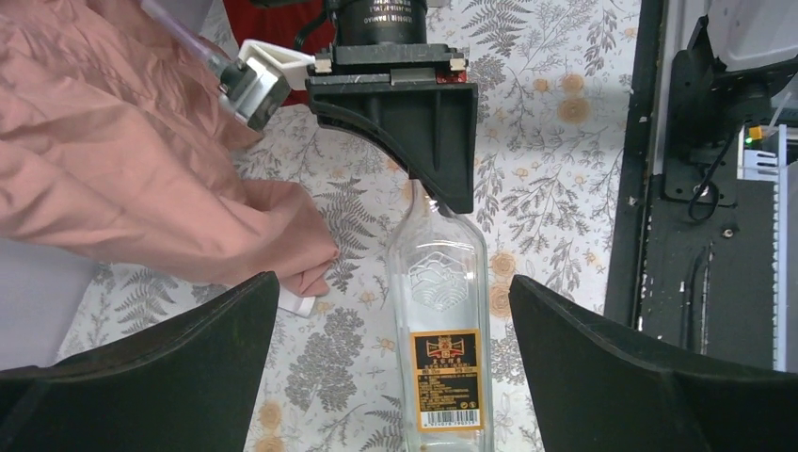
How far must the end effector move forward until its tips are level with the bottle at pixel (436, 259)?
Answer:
7.2 cm
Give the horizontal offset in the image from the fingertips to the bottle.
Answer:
right by 2.5 cm
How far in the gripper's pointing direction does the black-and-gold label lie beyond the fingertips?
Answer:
2.5 cm
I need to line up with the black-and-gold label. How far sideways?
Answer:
right by 3.3 cm
